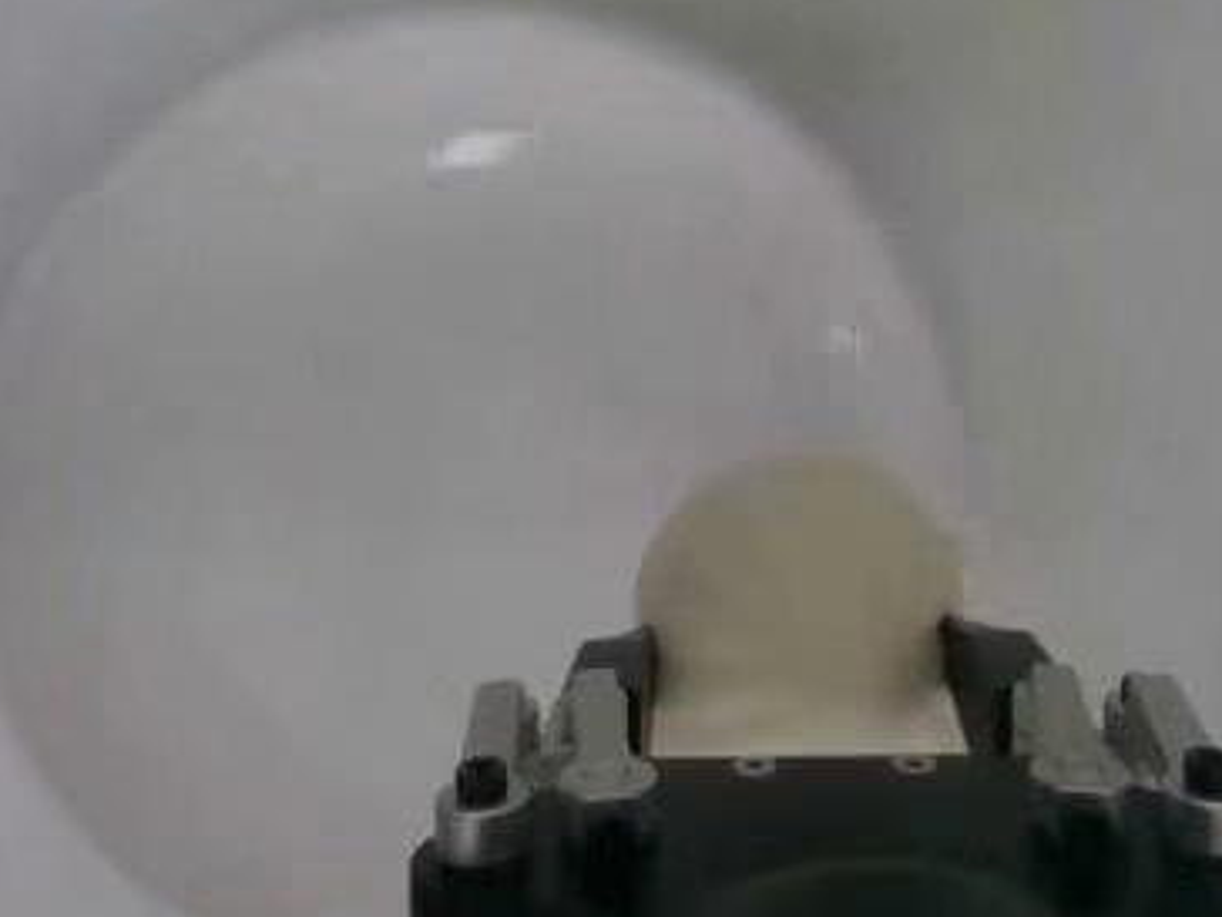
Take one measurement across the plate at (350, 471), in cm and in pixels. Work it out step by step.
Actual size ≈ 30.2 cm
Edges: (30, 751), (795, 132)
Apparent size = √((795 - 30)² + (751 - 132)²) = 984 px
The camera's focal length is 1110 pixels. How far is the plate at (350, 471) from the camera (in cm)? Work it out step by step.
Distance = focal length · actual size / apparent size = 1110 · 30.2 / 984 = 34.1 cm
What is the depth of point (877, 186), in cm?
42.5
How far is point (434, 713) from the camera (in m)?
0.369
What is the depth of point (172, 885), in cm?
32.6
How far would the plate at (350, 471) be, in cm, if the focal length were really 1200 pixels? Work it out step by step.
Distance = focal length · actual size / apparent size = 1200 · 30.2 / 984 = 36.8 cm
